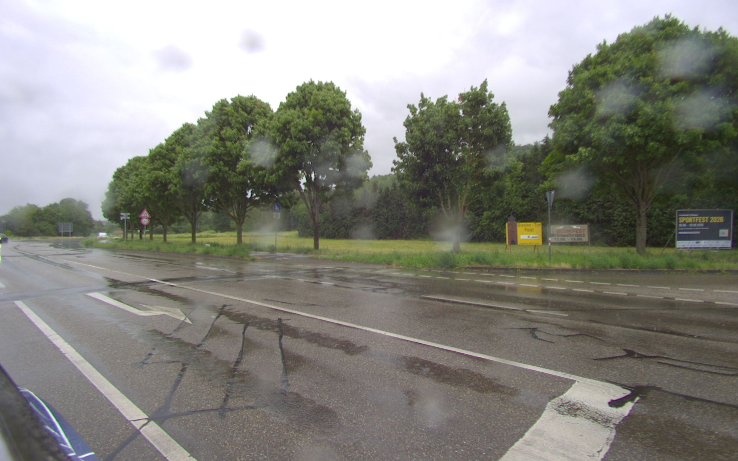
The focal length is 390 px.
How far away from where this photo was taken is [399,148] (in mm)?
22289

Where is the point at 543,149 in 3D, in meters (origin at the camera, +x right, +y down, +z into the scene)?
(20.38, -9.17, 45.59)

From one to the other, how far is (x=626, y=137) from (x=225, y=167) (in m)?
24.8

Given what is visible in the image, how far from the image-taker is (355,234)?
2530 inches

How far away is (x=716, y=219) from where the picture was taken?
72.4 ft

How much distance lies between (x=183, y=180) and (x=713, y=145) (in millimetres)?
32585

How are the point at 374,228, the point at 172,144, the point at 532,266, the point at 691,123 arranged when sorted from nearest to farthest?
the point at 532,266 < the point at 691,123 < the point at 172,144 < the point at 374,228

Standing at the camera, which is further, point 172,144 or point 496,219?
point 496,219

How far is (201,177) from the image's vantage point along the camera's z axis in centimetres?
2841

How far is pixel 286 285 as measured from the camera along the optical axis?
10566 mm

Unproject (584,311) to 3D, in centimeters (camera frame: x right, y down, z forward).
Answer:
(1235, 454, 2250)

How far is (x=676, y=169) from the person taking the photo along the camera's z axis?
21.6m

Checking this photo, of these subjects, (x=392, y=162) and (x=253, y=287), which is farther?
(x=392, y=162)

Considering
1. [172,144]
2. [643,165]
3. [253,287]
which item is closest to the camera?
[253,287]

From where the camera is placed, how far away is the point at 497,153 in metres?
21.3

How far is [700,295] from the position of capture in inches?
364

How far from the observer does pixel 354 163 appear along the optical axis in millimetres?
23658

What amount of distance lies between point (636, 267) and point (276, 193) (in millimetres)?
23428

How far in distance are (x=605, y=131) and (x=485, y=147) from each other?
531cm

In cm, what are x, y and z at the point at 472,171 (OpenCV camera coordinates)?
(609, -339, 2298)

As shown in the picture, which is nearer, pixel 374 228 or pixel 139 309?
pixel 139 309

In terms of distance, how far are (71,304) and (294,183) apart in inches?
786

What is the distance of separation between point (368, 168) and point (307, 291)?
1663 centimetres
